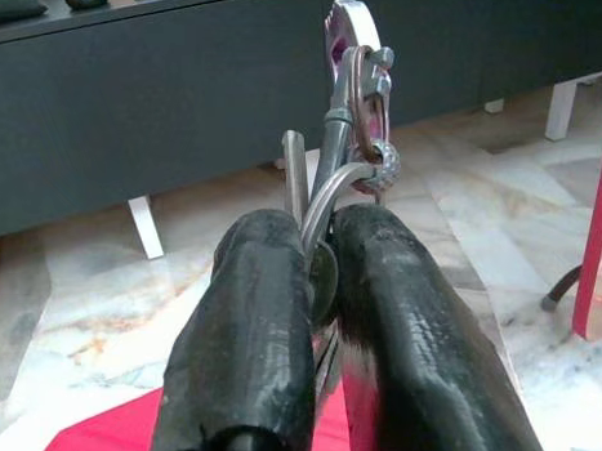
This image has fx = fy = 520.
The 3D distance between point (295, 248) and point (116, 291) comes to 110.6 cm.
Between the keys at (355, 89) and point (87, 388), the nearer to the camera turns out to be the keys at (355, 89).
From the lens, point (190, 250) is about 118.7 cm away.
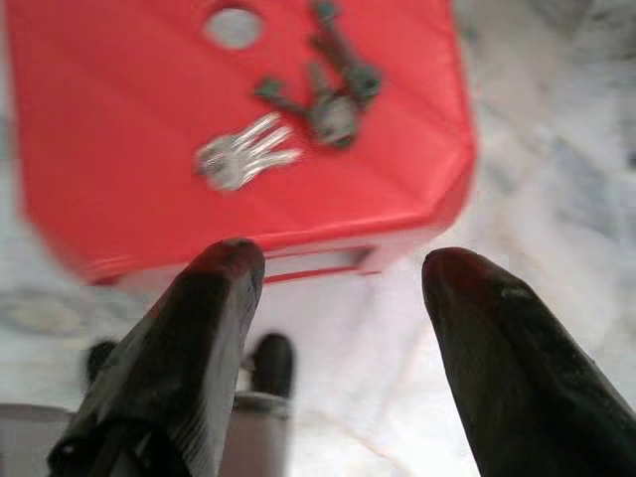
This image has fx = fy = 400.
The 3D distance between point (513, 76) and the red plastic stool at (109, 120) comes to 82.2 cm.
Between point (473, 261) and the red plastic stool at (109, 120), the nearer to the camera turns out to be point (473, 261).
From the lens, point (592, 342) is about 66.5 cm away.
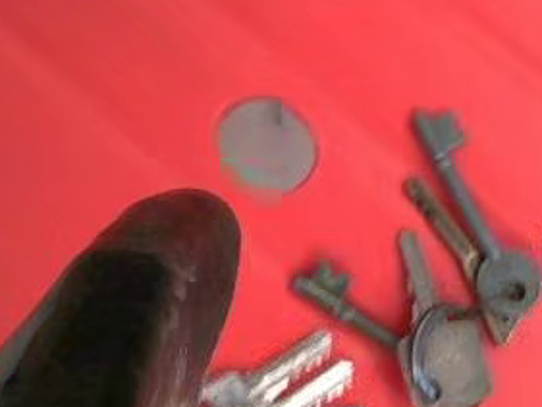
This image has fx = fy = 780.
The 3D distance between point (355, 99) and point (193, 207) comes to 15.8 cm.
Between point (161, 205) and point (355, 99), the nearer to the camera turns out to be point (161, 205).
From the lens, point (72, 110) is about 24.9 cm away.
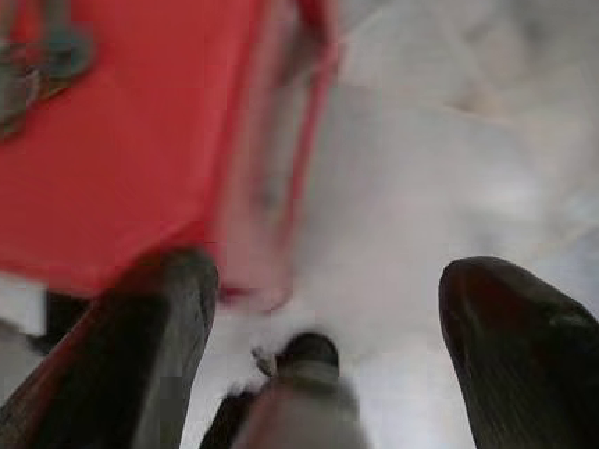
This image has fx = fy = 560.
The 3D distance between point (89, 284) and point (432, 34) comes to 55.8 cm.
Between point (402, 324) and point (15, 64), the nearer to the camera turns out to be point (15, 64).
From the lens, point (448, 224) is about 63.5 cm away.
